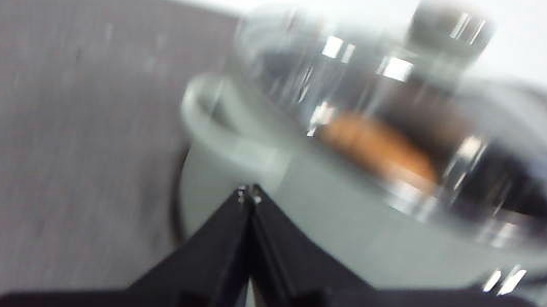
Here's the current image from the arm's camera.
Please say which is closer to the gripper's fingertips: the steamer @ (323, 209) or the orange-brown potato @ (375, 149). The steamer
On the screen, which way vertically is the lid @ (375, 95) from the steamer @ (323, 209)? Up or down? Up
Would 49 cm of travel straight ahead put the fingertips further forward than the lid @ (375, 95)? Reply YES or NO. YES
